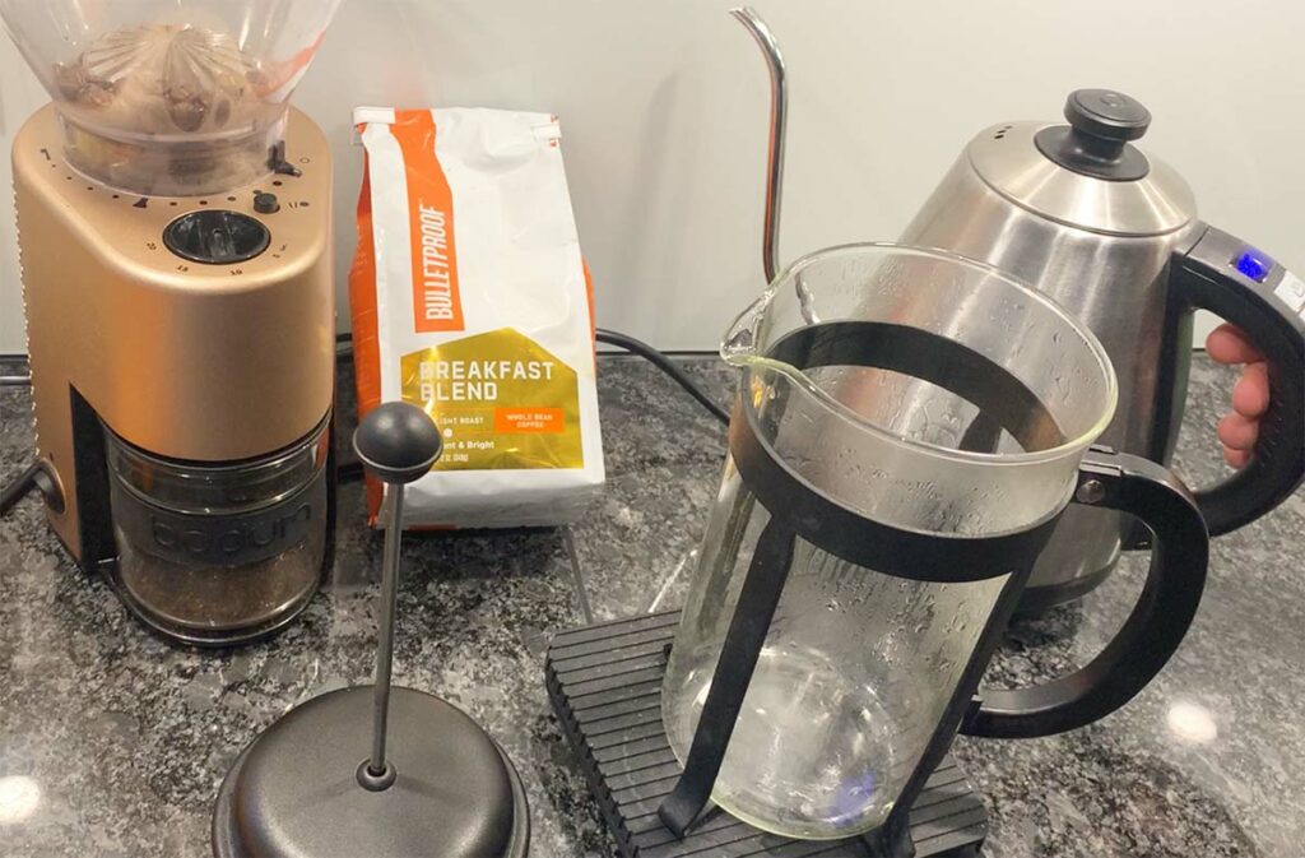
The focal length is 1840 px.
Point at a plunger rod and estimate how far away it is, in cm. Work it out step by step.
Position in the image: (388, 629)
Edge pixels: (375, 774), (398, 485)
Span in pixels = √((398 - 375)² + (774 - 485)²) = 290 px
Physical span ≈ 10.1 cm
Distance = focal length · physical span / span in pixels = 1840 · 10.1 / 290 = 64.1 cm
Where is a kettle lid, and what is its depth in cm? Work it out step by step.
Position in the image: (1086, 167)
Edge pixels: (974, 139), (1193, 199)
Span in pixels = √((1193 - 974)² + (199 - 139)²) = 227 px
Physical span ≈ 8.9 cm
Distance = focal length · physical span / span in pixels = 1840 · 8.9 / 227 = 72.1 cm
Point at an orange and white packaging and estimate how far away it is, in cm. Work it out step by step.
Position in the image: (479, 315)
Edge pixels: (440, 111), (519, 523)
Span in pixels = √((519 - 440)² + (523 - 111)²) = 420 px
Physical span ≈ 18.0 cm
Distance = focal length · physical span / span in pixels = 1840 · 18.0 / 420 = 78.9 cm
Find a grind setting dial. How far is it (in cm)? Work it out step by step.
Position in the image: (216, 236)
Edge pixels: (163, 236), (270, 237)
Span in pixels = √((270 - 163)² + (237 - 236)²) = 107 px
Physical span ≈ 3.9 cm
Distance = focal length · physical span / span in pixels = 1840 · 3.9 / 107 = 67.1 cm
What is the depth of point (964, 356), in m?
0.665
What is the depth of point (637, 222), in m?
0.898
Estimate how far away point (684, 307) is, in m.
0.941
